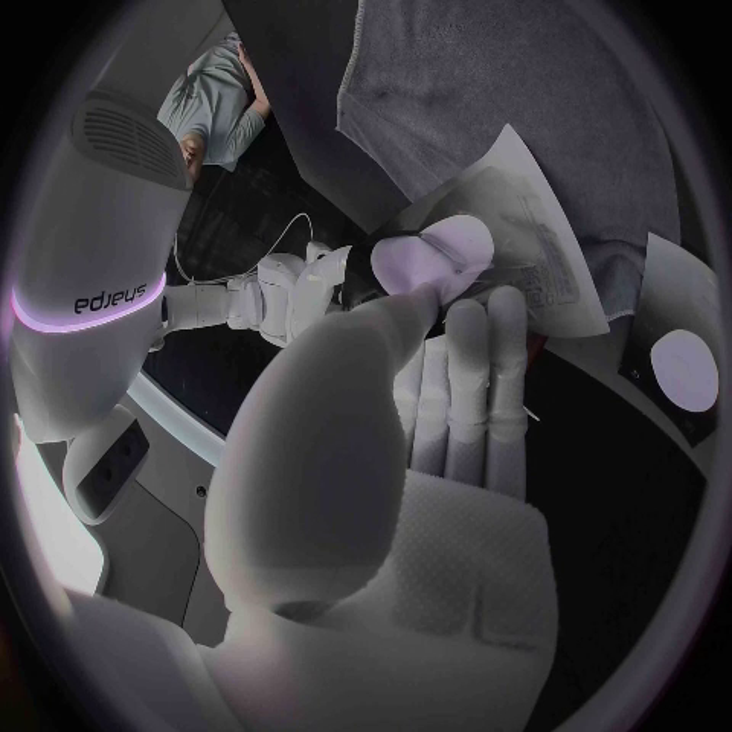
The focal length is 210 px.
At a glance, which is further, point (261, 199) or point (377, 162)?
point (261, 199)

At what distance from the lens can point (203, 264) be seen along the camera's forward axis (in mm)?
1021

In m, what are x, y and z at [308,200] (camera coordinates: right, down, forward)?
(-0.355, -0.793, 1.038)

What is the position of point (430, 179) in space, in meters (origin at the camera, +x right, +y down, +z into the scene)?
(0.070, -0.171, 0.190)

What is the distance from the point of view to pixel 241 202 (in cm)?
94.3

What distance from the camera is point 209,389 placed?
120.6 centimetres

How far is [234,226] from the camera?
3.245ft

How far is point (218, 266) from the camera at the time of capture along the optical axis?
3.460 ft

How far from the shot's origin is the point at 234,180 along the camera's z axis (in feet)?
2.874

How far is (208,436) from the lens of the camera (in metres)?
1.204

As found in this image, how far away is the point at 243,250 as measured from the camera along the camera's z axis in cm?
106.5

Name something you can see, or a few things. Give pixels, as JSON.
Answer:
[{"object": "mat", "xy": [504, 93]}]

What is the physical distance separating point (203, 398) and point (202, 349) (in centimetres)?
31.1

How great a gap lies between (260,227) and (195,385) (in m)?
0.969

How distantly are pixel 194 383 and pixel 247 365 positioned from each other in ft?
1.504

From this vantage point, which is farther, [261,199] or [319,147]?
[261,199]

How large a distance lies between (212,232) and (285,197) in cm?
50.2
